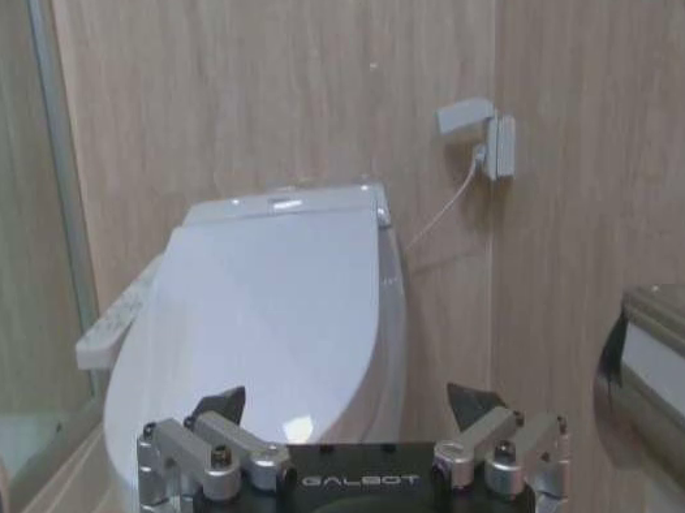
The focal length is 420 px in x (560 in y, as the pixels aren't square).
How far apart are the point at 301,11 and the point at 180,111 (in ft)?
1.067

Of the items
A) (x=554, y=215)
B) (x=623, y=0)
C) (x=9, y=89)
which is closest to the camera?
(x=623, y=0)

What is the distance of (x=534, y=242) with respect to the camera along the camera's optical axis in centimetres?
72.5

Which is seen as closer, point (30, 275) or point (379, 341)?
point (379, 341)

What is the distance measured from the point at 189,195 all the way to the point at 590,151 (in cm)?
80.3

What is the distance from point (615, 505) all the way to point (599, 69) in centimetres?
39.1

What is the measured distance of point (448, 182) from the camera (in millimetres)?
934

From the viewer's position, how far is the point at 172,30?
3.121 feet

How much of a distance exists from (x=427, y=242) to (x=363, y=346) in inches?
19.13

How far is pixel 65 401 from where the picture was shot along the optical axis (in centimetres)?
100.4

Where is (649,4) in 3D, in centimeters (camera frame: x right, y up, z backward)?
(30.6, 18.9, -42.9)

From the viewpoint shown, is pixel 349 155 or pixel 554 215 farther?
pixel 349 155

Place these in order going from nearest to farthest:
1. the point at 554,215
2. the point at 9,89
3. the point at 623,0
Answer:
the point at 623,0 < the point at 554,215 < the point at 9,89

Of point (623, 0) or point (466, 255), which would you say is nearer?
point (623, 0)

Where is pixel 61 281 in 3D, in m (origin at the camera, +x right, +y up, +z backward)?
(-0.681, -0.046, -0.990)

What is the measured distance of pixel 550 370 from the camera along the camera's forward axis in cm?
66.6

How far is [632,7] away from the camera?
1.499 ft

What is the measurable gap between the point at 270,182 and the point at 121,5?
0.454m

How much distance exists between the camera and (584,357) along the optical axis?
56.2cm

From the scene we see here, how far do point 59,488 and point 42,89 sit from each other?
70.1cm

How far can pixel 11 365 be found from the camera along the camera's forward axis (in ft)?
2.944

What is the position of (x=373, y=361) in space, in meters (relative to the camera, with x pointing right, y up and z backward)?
(0.034, -0.090, -0.483)

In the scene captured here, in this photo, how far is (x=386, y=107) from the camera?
954mm
